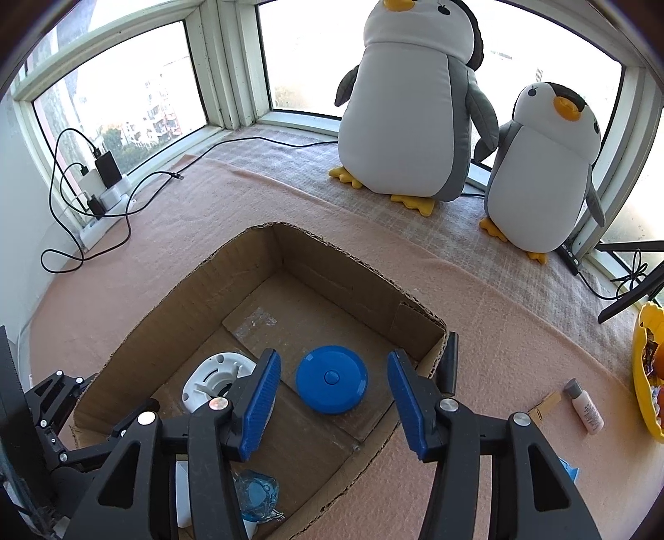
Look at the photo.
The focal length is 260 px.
From the viewpoint of this photo, the point at [416, 331] is 16.5 centimetres away.
The z-distance from the camera to the point at [360, 137] is 27.2 centimetres.
The point at [495, 395] sits 17.2 centimetres from the camera.
In this image, the depth of the point at [208, 179] is roughly 36.6 centimetres.
The depth of the point at [465, 251] is 26.2 centimetres.
Checking the point at [481, 475] against the point at [416, 165], the farther from the camera turns out to be the point at [416, 165].
